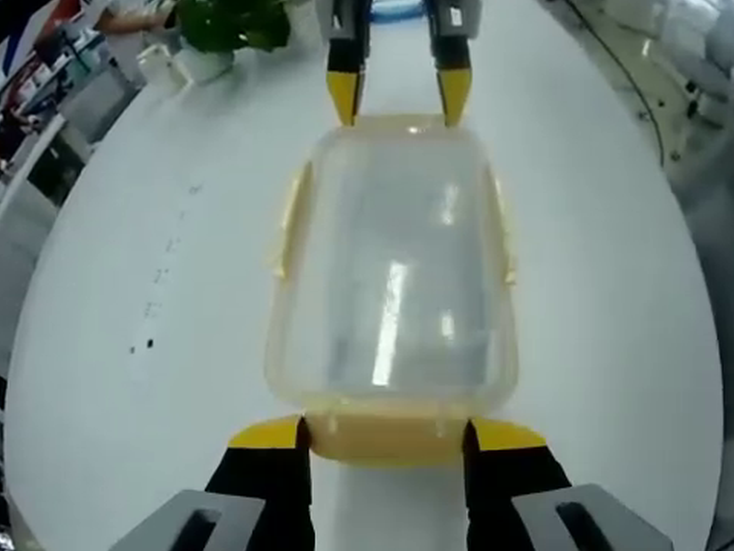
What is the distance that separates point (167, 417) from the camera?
254 millimetres

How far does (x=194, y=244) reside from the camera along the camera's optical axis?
13.36 inches

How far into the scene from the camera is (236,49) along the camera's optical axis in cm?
47.6

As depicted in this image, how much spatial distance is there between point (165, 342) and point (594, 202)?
0.462 meters

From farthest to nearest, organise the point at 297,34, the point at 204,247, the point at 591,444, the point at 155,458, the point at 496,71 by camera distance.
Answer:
the point at 297,34, the point at 496,71, the point at 204,247, the point at 155,458, the point at 591,444

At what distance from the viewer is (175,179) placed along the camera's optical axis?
1.352 ft

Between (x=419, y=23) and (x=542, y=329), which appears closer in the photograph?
(x=542, y=329)

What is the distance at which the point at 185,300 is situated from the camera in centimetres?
30.7

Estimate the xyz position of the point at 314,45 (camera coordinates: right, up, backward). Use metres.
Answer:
(-0.103, 0.418, -0.478)

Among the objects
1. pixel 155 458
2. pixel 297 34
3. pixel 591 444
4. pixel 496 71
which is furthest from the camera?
pixel 297 34

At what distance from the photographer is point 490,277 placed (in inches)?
8.09

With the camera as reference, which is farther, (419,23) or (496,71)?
(419,23)

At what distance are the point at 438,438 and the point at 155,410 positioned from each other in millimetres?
301

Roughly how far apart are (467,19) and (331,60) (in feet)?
0.300

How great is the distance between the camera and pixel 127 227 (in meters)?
0.397

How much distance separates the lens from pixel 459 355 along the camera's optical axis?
0.628ft

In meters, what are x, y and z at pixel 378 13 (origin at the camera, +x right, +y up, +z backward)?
(0.015, 0.542, -0.510)

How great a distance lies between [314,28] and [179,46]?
13.39 inches

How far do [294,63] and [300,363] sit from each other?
542mm

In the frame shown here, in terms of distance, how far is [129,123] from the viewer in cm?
62.0

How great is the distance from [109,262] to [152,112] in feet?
1.507

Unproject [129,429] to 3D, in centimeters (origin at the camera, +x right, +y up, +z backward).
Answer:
(-26.4, -17.0, -25.5)

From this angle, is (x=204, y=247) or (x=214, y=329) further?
(x=204, y=247)
